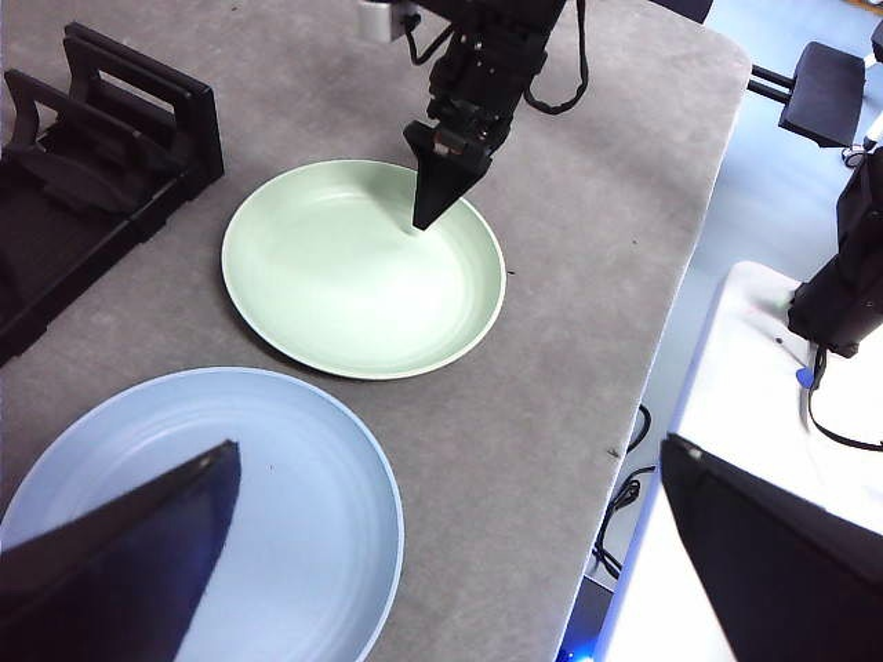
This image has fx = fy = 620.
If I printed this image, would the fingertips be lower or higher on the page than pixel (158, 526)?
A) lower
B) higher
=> B
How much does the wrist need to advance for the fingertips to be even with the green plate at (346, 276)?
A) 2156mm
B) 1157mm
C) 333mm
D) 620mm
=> C
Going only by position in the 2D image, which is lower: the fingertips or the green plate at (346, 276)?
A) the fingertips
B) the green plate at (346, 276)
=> A
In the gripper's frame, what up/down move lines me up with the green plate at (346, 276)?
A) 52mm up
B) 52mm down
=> B
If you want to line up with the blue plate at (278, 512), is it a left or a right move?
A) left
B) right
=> A
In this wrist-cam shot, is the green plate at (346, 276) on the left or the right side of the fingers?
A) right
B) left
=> B
